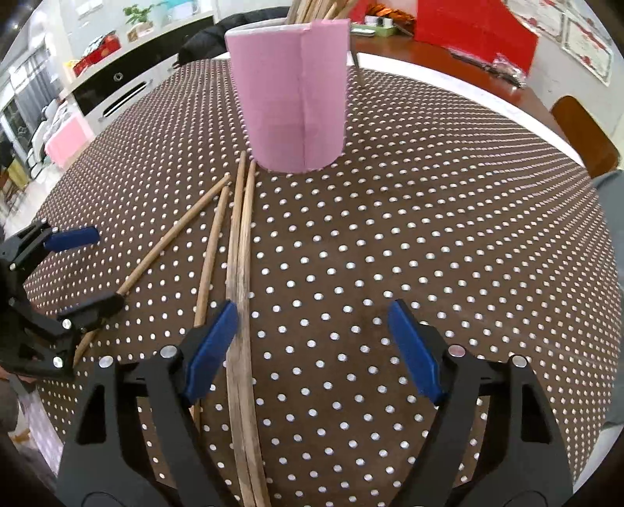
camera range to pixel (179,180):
19 cm.
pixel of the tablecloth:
(429,233)
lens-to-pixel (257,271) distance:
14 cm.
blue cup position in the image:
Not found.
